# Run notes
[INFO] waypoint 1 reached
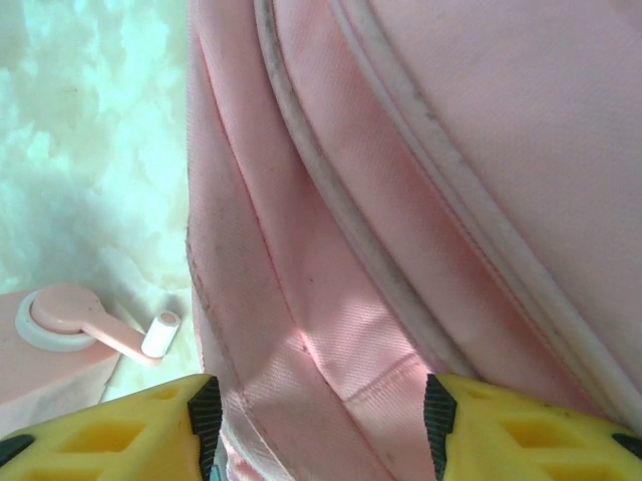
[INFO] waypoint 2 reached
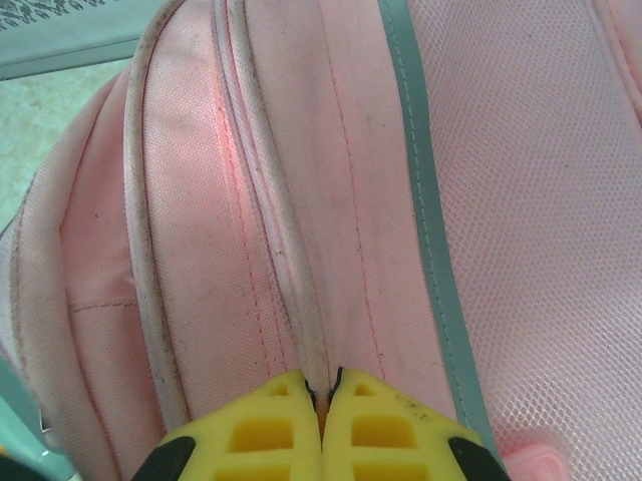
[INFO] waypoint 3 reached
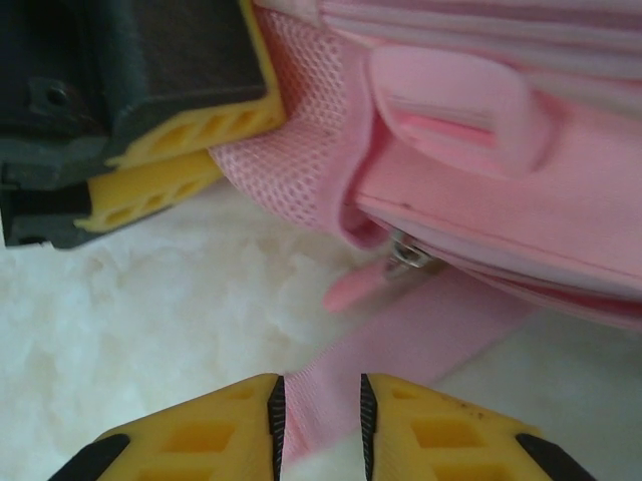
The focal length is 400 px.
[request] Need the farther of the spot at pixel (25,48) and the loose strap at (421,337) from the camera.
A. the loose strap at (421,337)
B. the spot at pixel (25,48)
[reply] A
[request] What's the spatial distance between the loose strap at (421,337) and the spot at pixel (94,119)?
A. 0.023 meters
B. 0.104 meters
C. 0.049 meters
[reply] B
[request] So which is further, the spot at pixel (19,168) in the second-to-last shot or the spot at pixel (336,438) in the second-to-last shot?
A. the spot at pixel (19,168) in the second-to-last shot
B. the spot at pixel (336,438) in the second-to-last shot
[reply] A
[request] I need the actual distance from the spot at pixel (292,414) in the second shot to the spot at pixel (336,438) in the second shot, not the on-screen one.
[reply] 0.010 meters
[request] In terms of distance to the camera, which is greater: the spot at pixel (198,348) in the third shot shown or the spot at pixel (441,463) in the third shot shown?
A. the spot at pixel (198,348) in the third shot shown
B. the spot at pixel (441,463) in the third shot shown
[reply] A
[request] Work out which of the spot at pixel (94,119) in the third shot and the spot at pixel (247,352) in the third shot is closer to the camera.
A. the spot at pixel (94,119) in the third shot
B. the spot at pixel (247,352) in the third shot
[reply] A
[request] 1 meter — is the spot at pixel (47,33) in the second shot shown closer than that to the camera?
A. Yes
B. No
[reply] A
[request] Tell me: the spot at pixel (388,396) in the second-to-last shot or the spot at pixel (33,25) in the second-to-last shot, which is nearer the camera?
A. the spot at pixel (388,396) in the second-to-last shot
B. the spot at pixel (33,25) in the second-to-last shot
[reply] A
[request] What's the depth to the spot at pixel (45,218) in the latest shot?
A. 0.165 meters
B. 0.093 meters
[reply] B
